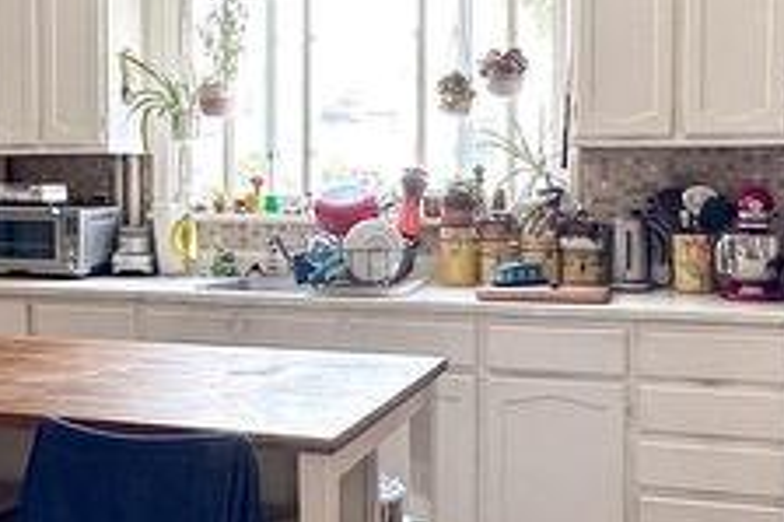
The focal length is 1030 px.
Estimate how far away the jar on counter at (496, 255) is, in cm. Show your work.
Edges: (490, 218), (492, 284)
Physical size ≈ 24.7 cm
Size in the image = √((492 − 490)² + (284 − 218)²) = 66 px
Depth = focal length × physical size / size in the image = 1030 × 24.7 / 66 = 385.5 cm
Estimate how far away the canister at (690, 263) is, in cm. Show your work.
Edges: (692, 232), (692, 294)
Physical size ≈ 21.3 cm
Size in the image = 294 − 232 = 62 px
Depth = focal length × physical size / size in the image = 1030 × 21.3 / 62 = 353.9 cm
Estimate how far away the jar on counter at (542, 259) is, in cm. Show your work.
Edges: (550, 232), (550, 285)
Physical size ≈ 19.0 cm
Size in the image = 285 − 232 = 53 px
Depth = focal length × physical size / size in the image = 1030 × 19.0 / 53 = 369.2 cm
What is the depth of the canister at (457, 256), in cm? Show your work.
Edges: (457, 224), (457, 287)
Physical size ≈ 23.5 cm
Size in the image = 287 − 224 = 63 px
Depth = focal length × physical size / size in the image = 1030 × 23.5 / 63 = 384.2 cm
